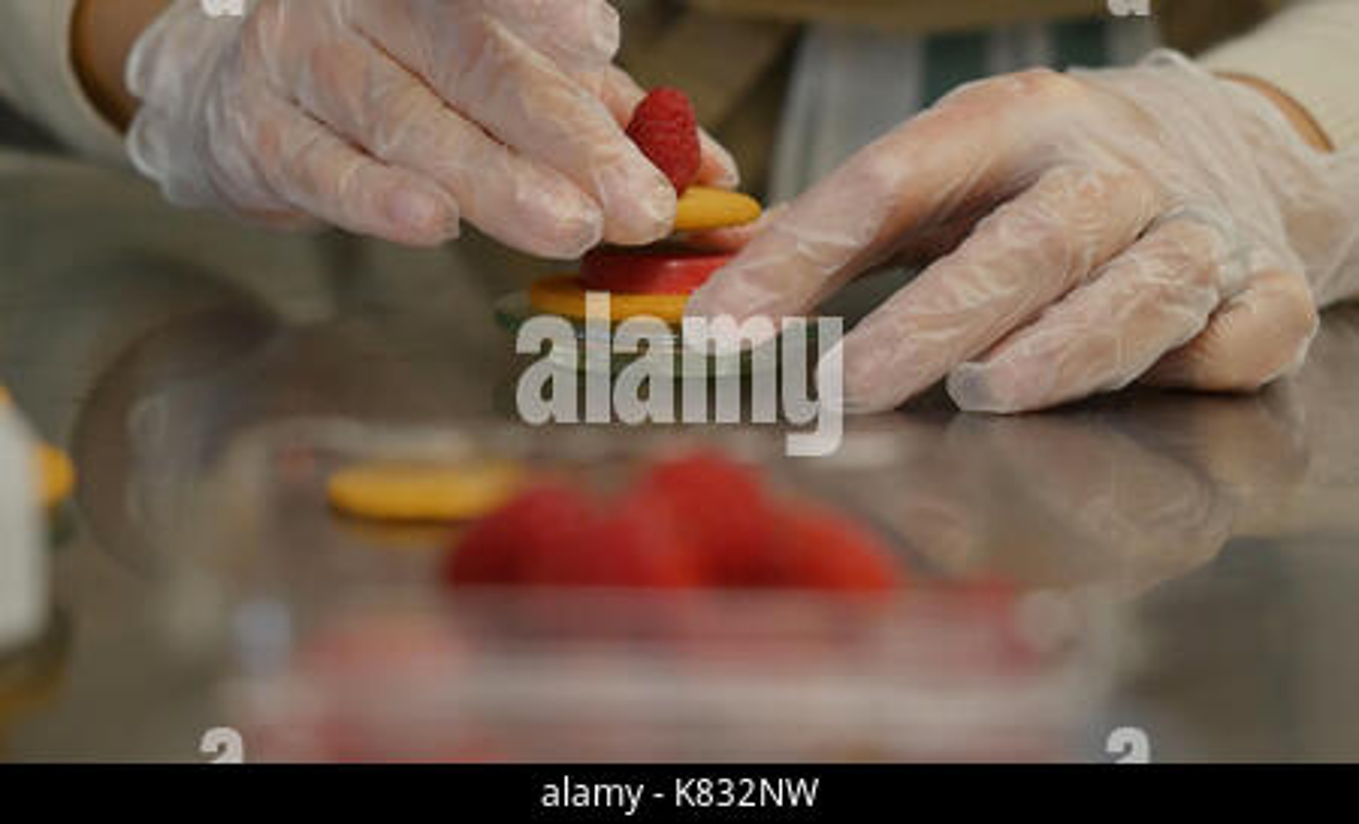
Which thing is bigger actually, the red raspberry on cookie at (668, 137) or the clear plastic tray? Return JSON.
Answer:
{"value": "clear plastic tray"}
